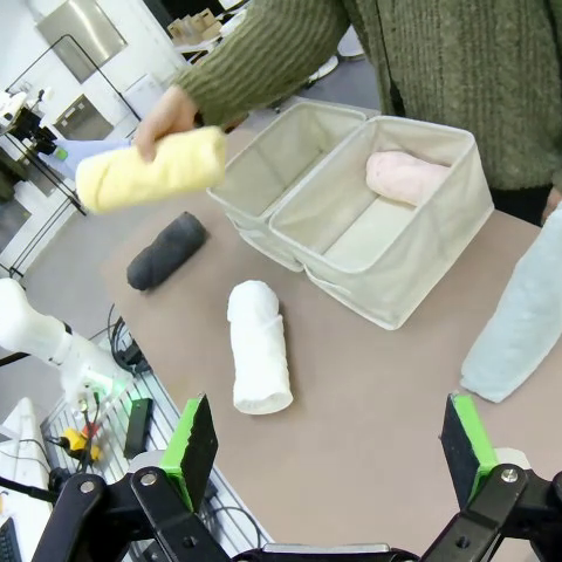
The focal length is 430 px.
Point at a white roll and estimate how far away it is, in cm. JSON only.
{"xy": [261, 362], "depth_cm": 59.1}
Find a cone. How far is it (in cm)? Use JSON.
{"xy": [526, 307], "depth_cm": 42.7}
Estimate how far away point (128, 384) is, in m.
1.00
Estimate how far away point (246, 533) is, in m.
0.68
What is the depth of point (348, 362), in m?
0.62
